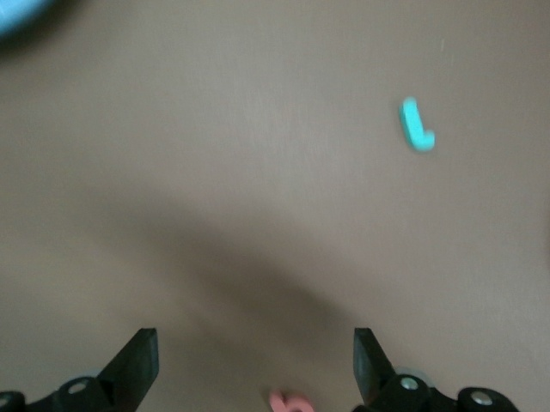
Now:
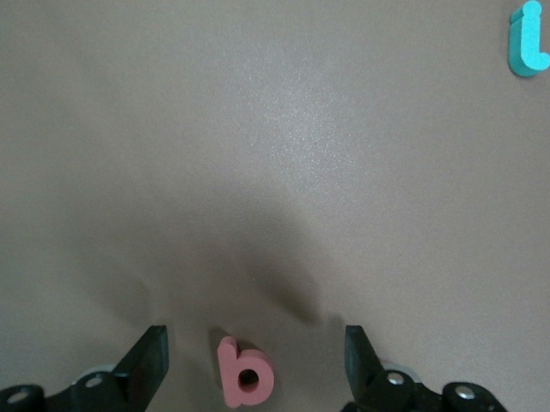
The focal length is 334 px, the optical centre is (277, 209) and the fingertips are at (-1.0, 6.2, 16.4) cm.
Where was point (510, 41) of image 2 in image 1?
[403, 126]
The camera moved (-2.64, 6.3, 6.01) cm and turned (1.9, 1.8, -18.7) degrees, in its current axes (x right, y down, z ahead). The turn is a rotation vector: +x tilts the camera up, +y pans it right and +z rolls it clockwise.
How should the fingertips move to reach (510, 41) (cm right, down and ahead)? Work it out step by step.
In image 1: (403, 126)
Lens distortion: small
Without the rotation = (403, 126) rotated by (-1.9, -1.8, 18.7) degrees = (408, 181)
Shift in y = 181 - 41 = 140 px
Pixels from centre = 181 - 209 = -28 px
Depth = (focal length * move down - pixels from centre * move ahead) / shift = (334 * 6.3 - (-28) * 6.01) / 140 = (2104.2 - (-168.28)) / 140 = 2272.48 / 140 = 16.2 cm
Right of the camera ≈ 11.4 cm
Down from the camera ≈ -8.3 cm
Offset = (right, down, depth) - fingertips = (11.4, -8.3, 16.2) - (-1.0, 6.2, 16.4) = (12.4, -14.5, -0.2) cm
If I closed now, would that point be between the fingertips? no
